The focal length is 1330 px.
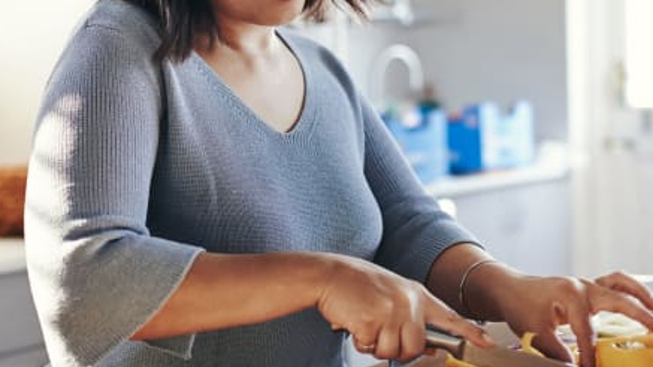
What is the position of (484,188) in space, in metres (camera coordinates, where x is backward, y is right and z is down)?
(-4.17, 0.49, 0.02)

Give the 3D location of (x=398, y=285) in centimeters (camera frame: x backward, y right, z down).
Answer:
(-121, 6, 9)

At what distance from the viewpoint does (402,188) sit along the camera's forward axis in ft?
5.56

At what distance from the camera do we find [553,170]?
15.5 ft

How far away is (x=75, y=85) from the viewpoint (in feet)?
4.24

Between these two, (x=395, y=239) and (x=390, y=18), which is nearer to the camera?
(x=395, y=239)

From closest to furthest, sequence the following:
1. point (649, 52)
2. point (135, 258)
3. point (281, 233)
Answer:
point (135, 258) → point (281, 233) → point (649, 52)

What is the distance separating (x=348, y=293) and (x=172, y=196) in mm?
269

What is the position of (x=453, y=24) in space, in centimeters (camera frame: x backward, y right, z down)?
(-511, 49, -61)

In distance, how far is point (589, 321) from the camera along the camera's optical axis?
1.32 meters

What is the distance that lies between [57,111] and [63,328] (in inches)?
8.3

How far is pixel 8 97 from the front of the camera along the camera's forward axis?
3.26 m

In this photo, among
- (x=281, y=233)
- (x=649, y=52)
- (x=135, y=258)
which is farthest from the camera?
(x=649, y=52)

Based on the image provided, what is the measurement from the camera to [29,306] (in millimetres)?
2607

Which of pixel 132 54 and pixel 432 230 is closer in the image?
pixel 132 54

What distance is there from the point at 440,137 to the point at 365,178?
2468 millimetres

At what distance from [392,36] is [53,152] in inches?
154

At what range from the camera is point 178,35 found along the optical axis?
1.40 metres

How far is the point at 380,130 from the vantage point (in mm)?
1714

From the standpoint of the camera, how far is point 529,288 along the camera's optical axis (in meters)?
1.43

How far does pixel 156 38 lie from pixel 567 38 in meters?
3.65

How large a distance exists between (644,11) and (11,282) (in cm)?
303
